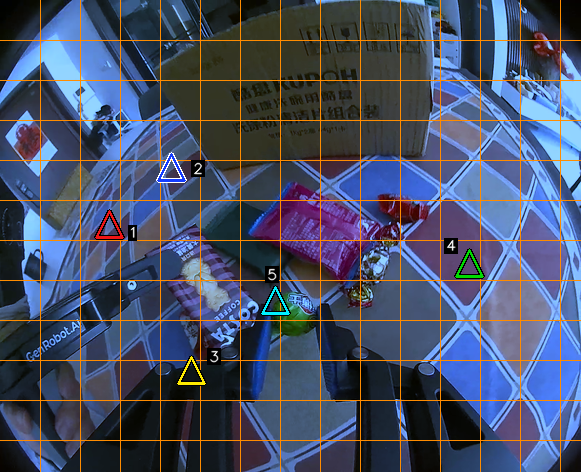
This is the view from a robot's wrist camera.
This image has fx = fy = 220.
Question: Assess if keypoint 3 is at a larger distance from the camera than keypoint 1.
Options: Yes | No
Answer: No

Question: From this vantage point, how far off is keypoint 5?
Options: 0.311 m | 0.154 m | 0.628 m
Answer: 0.154 m

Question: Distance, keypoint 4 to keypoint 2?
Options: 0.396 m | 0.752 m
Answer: 0.396 m

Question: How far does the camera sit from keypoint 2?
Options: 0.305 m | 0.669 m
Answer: 0.305 m

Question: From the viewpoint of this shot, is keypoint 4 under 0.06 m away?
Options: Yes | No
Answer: No

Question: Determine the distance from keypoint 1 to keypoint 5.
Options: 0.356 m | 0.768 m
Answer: 0.356 m

